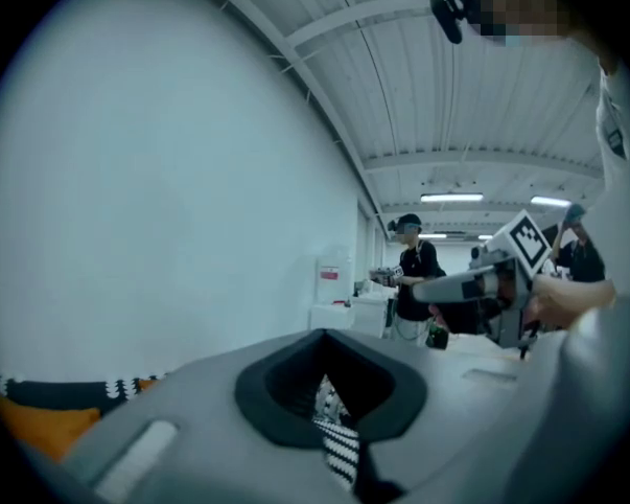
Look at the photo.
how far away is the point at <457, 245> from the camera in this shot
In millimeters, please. About 4395 millimeters.
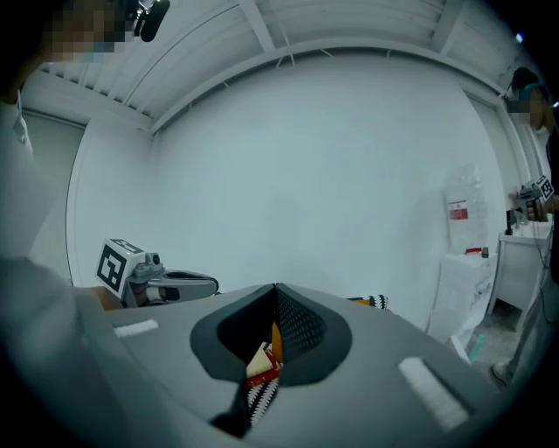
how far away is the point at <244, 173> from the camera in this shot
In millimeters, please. About 995 millimeters.
